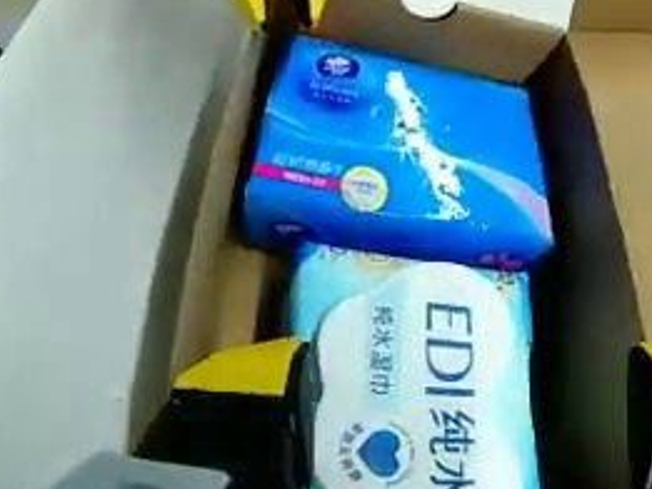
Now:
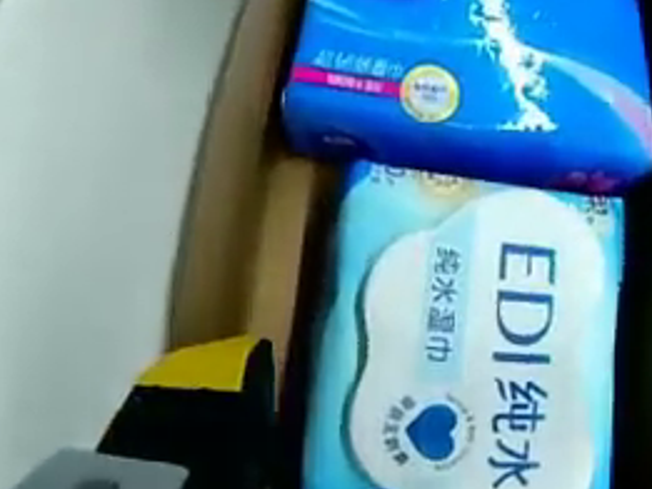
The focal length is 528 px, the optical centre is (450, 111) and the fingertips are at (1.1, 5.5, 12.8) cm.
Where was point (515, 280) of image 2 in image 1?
[440, 330]
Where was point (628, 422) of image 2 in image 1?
[549, 451]
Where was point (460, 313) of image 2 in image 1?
[396, 355]
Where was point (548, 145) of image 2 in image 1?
[462, 230]
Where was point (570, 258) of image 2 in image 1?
[485, 314]
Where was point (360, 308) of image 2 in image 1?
[314, 354]
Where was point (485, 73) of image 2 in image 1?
[408, 173]
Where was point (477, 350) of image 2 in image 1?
[412, 385]
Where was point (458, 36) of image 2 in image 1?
[385, 144]
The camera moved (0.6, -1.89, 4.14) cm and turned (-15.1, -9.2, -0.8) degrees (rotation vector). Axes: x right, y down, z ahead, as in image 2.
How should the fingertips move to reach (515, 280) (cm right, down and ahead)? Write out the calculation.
In image 1: (440, 330)
Lens distortion: too large to triangulate
Estimated depth ≈ 14.7 cm
Right of the camera ≈ 1.9 cm
Down from the camera ≈ 4.9 cm
Offset = (right, down, depth) - fingertips = (1.9, 4.9, 14.7) - (1.1, 5.5, 12.8) = (0.8, -0.6, 1.9) cm
Between the fingers? no
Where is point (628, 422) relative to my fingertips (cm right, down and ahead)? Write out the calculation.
In image 1: (549, 451)
Lens distortion: too large to triangulate
Estimated depth ≈ 16.7 cm
Right of the camera ≈ 6.8 cm
Down from the camera ≈ 11.9 cm
Offset = (right, down, depth) - fingertips = (6.8, 11.9, 16.7) - (1.1, 5.5, 12.8) = (5.7, 6.4, 3.9) cm
Between the fingers? no
